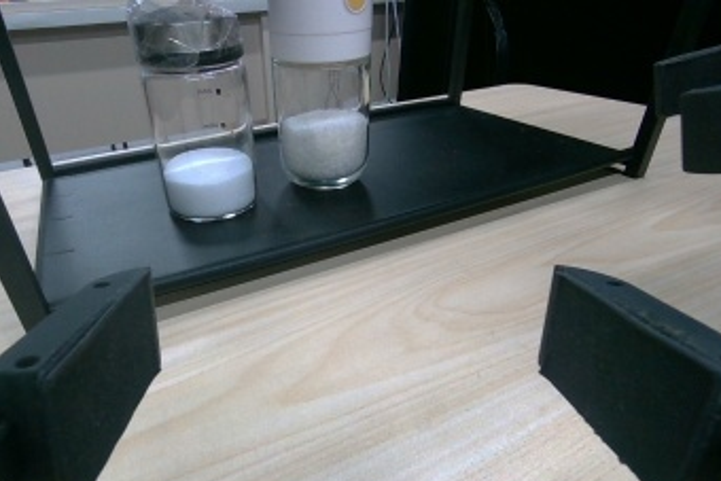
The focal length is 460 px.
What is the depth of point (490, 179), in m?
0.313
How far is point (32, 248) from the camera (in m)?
0.276
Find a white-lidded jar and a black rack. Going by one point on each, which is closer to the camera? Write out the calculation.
White-lidded jar: at (319, 30), depth ≈ 24.4 cm
Black rack: at (459, 162), depth ≈ 34.0 cm
Compare the depths: 24.4 < 34.0
Closer to the camera: white-lidded jar
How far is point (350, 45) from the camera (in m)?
0.252
